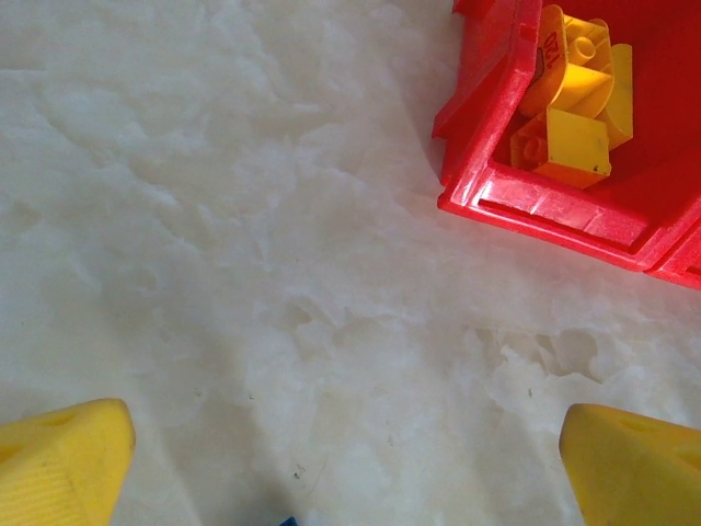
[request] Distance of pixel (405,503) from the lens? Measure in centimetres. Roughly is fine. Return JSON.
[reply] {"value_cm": 19}
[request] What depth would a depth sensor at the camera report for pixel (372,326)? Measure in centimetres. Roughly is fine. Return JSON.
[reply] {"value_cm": 21}
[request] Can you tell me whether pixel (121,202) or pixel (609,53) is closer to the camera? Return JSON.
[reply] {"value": "pixel (121,202)"}
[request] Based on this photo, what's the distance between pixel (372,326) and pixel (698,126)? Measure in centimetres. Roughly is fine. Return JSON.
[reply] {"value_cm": 18}
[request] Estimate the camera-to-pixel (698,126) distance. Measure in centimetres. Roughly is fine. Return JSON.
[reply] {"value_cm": 20}
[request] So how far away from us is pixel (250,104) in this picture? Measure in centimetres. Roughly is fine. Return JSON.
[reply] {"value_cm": 22}
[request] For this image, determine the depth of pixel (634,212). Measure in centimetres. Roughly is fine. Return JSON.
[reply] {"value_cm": 21}
